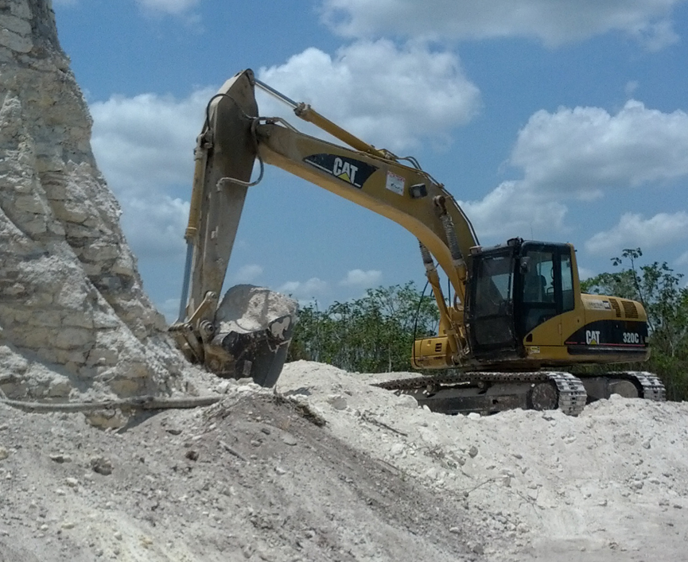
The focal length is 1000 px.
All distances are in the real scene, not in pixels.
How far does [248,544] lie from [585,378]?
10291 mm

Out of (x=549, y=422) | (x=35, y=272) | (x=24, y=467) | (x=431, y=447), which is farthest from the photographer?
(x=549, y=422)

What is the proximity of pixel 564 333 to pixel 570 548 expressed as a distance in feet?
21.7

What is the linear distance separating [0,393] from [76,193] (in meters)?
1.96

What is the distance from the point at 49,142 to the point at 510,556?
5184mm

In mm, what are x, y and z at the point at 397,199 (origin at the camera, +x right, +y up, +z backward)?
(799, 1219, -15085)

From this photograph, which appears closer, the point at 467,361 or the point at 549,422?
the point at 549,422

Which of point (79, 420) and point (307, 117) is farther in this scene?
point (307, 117)

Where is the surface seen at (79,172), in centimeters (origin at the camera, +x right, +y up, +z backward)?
(-225, 93, -845)

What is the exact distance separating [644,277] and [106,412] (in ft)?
72.3

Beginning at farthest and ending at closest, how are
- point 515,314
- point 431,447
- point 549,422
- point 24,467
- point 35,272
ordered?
point 515,314
point 549,422
point 431,447
point 35,272
point 24,467

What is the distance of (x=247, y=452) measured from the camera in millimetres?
7916

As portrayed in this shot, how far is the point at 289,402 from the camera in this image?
898 centimetres

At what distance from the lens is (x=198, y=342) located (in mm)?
11007

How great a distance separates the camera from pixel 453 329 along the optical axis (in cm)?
1609

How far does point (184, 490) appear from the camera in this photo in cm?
723

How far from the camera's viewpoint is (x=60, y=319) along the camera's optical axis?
7.61m

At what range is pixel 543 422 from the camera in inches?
498

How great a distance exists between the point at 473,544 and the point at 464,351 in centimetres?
740

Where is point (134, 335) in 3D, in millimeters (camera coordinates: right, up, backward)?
(-1759, -460, -8365)

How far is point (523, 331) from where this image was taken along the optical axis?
49.5 ft

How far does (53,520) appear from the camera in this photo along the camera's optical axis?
6066 millimetres
